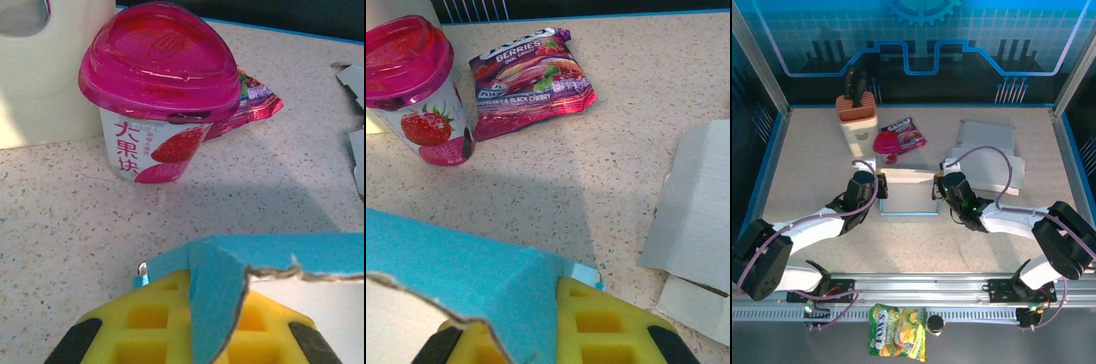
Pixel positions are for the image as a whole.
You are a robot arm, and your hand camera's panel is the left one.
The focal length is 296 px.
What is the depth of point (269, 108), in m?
0.315
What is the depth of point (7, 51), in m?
0.172
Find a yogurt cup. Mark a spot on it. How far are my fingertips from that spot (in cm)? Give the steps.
Where the fingertips would meet: at (195, 290), depth ≈ 9.3 cm
Yogurt cup: at (152, 90), depth ≈ 15.7 cm
Ahead = object depth - fingertip depth = 15.7 - 9.3 = 6.4 cm
Right of the fingertips ≈ -2.2 cm
Down from the fingertips ≈ -8.3 cm
Distance = sqrt(ahead^2 + right^2 + down^2) = sqrt(6.4^2 + (-2.2)^2 + (-8.3)^2) = 10.7 cm
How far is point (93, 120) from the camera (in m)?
0.244
